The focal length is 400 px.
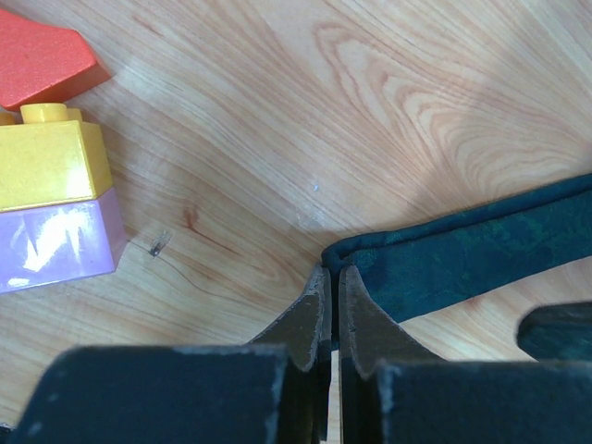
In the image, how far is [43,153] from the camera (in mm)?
99

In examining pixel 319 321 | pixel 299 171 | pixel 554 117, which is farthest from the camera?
pixel 554 117

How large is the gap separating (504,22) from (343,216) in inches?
4.28

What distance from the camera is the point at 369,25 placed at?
0.146 m

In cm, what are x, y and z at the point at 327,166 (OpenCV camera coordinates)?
(1.3, -2.1, 15.2)

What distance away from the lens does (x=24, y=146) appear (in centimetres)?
9.8

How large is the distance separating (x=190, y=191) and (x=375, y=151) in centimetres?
7.1

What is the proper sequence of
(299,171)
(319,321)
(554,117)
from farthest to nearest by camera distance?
(554,117)
(299,171)
(319,321)

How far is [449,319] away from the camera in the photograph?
18.4 cm

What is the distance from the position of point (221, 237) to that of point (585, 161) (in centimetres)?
18.5

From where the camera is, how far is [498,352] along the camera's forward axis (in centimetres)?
19.8

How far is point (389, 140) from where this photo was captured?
0.516 feet

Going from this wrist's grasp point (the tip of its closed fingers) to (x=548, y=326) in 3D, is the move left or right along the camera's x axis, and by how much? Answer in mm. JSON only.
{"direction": "right", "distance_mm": 62}

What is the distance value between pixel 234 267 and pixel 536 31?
0.165 m

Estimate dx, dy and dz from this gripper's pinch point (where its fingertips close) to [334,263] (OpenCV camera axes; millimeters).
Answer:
(0, -3, 5)

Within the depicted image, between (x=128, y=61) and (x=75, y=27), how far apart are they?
0.015 m

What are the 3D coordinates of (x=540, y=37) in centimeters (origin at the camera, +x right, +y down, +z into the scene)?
(11.0, -8.3, 16.8)

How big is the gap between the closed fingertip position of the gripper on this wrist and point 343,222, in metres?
0.021

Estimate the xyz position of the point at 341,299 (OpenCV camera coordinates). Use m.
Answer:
(0.012, 0.021, 0.106)

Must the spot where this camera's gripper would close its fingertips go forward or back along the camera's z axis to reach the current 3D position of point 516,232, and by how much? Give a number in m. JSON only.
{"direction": "forward", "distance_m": 0.030}

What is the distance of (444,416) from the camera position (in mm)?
30

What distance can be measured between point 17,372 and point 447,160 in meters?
0.174

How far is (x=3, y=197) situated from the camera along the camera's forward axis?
9.9 cm

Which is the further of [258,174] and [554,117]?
[554,117]

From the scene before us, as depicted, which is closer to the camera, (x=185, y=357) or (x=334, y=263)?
(x=185, y=357)

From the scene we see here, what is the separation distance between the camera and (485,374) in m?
0.032

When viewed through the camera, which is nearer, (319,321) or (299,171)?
(319,321)
